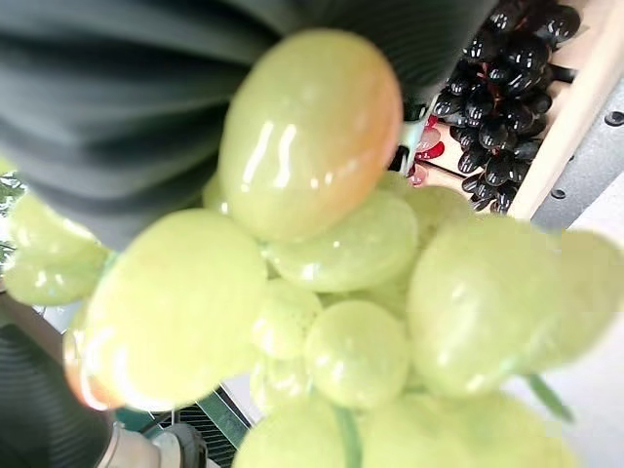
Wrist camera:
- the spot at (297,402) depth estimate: 8 cm.
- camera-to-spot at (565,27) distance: 14 cm.
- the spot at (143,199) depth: 6 cm.
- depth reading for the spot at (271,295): 8 cm.
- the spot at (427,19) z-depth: 6 cm.
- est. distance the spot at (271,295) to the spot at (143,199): 4 cm.
